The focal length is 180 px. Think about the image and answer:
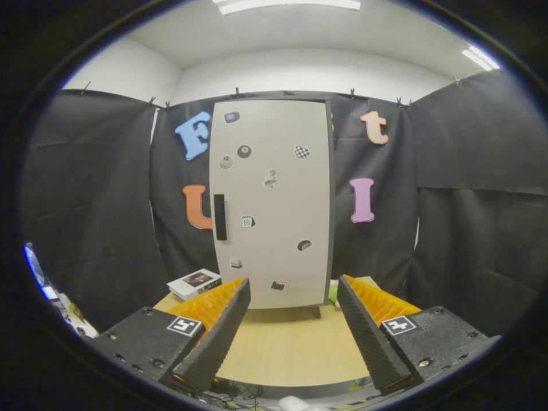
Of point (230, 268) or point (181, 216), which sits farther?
point (181, 216)

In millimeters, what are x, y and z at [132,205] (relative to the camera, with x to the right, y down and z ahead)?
(-849, -2, 851)

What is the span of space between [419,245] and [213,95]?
1.927 metres

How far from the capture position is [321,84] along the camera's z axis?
1015 millimetres

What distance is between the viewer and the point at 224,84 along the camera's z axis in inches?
41.82

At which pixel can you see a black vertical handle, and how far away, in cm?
(220, 216), 50.4 cm

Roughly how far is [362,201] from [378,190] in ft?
0.463

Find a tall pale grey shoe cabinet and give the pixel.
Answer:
[273,200]

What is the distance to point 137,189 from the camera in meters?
0.888

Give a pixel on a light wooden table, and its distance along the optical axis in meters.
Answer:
(290,343), 0.484 meters

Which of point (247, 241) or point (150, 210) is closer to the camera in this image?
point (247, 241)

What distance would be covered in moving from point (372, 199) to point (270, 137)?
85.9 cm

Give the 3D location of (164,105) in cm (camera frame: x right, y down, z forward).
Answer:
(-86.2, -86.9, 99.4)

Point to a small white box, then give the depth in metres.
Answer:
[194,282], 0.770 metres

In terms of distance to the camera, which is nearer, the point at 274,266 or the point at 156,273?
the point at 274,266

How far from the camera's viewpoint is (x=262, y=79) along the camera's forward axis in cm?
104.3

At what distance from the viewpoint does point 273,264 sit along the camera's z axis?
0.526 metres

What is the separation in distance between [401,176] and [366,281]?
2.655ft

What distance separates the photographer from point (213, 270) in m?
1.062

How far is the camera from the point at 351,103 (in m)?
1.014

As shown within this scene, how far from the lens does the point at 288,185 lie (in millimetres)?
506
